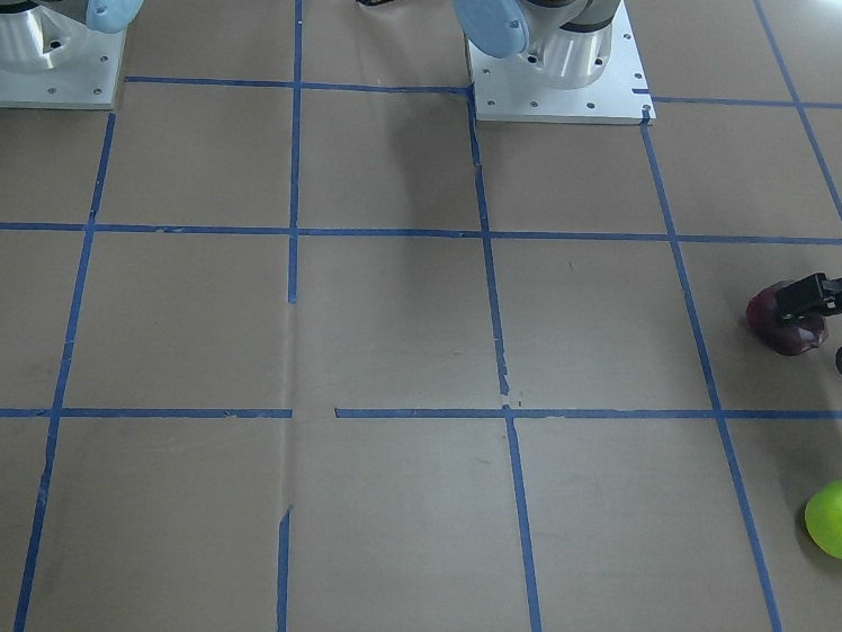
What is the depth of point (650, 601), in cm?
77.3
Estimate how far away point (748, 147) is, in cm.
108.0
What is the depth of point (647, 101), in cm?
109.6
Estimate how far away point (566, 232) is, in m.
0.99
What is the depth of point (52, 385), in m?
0.86
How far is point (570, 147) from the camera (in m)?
1.06
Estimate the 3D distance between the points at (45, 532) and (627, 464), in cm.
60.5
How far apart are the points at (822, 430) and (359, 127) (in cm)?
66.2
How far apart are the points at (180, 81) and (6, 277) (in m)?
0.37
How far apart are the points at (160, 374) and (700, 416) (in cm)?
60.1
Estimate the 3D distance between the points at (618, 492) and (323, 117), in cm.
60.1
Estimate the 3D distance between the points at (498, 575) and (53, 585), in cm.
43.2
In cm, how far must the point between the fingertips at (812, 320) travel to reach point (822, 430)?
12.3
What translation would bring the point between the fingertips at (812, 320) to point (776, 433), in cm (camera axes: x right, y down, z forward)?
-4.8, 12.4, -1.4
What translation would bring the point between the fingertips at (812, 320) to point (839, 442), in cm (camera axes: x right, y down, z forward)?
2.2, 13.4, -1.3
